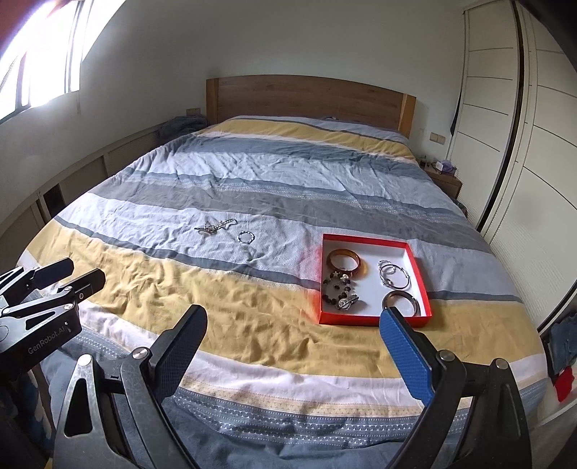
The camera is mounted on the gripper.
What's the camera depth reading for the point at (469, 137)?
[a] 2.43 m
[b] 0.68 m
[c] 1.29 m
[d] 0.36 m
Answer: [c] 1.29 m
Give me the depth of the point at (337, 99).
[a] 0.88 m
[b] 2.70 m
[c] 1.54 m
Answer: [c] 1.54 m
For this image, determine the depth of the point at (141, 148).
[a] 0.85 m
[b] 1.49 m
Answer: [b] 1.49 m
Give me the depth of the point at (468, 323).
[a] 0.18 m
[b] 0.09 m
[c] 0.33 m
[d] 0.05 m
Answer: [c] 0.33 m
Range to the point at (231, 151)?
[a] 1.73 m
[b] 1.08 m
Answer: [b] 1.08 m
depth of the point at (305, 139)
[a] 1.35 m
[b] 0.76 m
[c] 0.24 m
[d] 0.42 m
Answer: [a] 1.35 m
